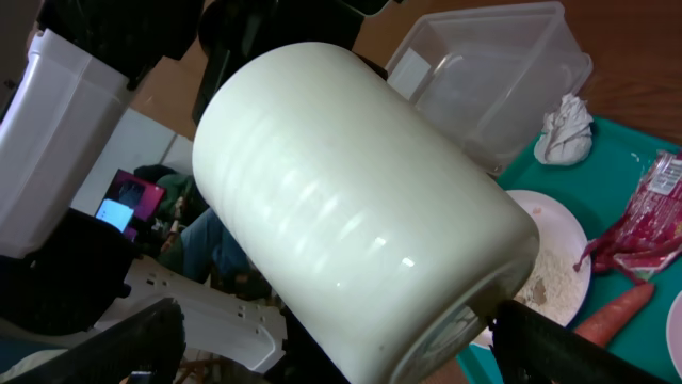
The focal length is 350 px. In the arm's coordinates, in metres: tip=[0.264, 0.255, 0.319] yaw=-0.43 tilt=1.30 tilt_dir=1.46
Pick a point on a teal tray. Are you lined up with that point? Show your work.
Teal tray: at (590, 186)
Where the gripper would land if lowered vertically: (337, 317)
Error right in the image ≈ 0.046 m
Error up in the image ≈ 0.216 m
Image right, in the arm's axes = (cos(yaw), sin(yaw)) = (cos(-0.43), sin(-0.43)) = (0.909, -0.417)
Image up, in the arm's axes = (-sin(yaw), cos(yaw)) = (0.417, 0.909)
Move = error right × image right + error up × image up = 0.046 × (0.909, -0.417) + 0.216 × (0.417, 0.909) = (0.132, 0.177) m
Goal = tip + move = (0.264, 0.255) + (0.132, 0.177) = (0.396, 0.432) m
Length of the move = √(0.132² + 0.177²) = 0.221 m
Lined up (within 0.02 m)? 0.221 ≥ 0.02, so no
